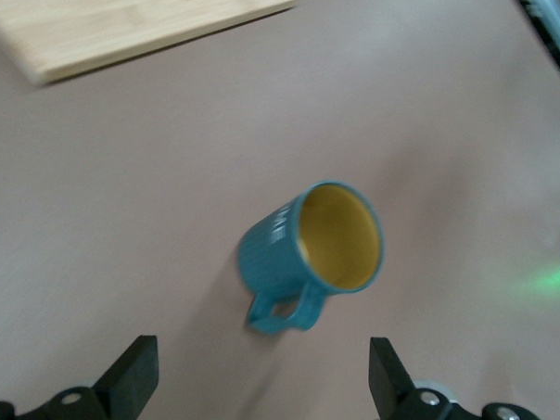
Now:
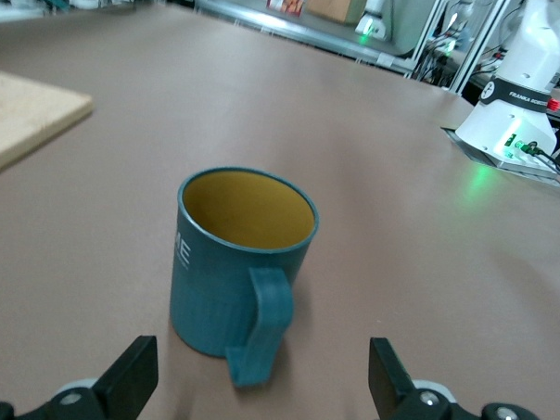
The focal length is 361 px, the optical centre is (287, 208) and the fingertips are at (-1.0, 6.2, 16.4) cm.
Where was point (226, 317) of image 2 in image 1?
[272, 284]
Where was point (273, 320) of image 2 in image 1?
[296, 320]
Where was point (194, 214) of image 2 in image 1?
[305, 202]
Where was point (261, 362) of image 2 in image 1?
[275, 327]
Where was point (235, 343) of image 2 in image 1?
[266, 297]
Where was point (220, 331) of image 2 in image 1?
[261, 285]
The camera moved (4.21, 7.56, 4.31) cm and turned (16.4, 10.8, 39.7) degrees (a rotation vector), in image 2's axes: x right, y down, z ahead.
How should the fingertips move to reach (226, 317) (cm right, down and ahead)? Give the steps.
Same point in image 1: (272, 284)
Lens distortion: small
Without the rotation = (272, 284) rotated by (-16.4, -10.8, -39.7) degrees = (299, 410)
Parallax in y = 410 − 317 = 93 px
Pixels from centre = 410 − 208 = 202 px
Depth = (focal length × move down − pixels from centre × move ahead) ÷ parallax = (361 × 7.56 − 202 × 4.31) ÷ 93 = (2729.16 − 870.62) ÷ 93 = 1858.54 ÷ 93 = 20.0 cm
Right of the camera = (x − centre x) × depth ÷ focal length = (226 − 287) × 20.0 ÷ 361 = -3.4 cm
Down from the camera = (y − centre y) × depth ÷ focal length = (317 − 208) × 20.0 ÷ 361 = 6.0 cm
Offset = (right, down, depth) − fingertips = (-3.4, 6.0, 20.0) − (-1.0, 6.2, 16.4) = (-2.4, -0.2, 3.6) cm
Is that point where the fingertips would close? no
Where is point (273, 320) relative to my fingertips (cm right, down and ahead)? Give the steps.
Same point in image 1: (296, 320)
Lens distortion: small
Without the rotation = (296, 320) rotated by (-16.4, -10.8, -39.7) degrees = (346, 424)
Parallax in y = 424 − 320 = 104 px
Pixels from centre = 424 − 208 = 216 px
Depth = (focal length × move down − pixels from centre × move ahead) ÷ parallax = (361 × 7.56 − 216 × 4.31) ÷ 104 = (2729.16 − 930.96) ÷ 104 = 1798.2 ÷ 104 = 17.3 cm
Right of the camera = (x − centre x) × depth ÷ focal length = (273 − 287) × 17.3 ÷ 361 = -0.7 cm
Down from the camera = (y − centre y) × depth ÷ focal length = (320 − 208) × 17.3 ÷ 361 = 5.4 cm
Offset = (right, down, depth) − fingertips = (-0.7, 5.4, 17.3) − (-1.0, 6.2, 16.4) = (0.3, -0.8, 0.9) cm
Is that point where the fingertips would close? maybe
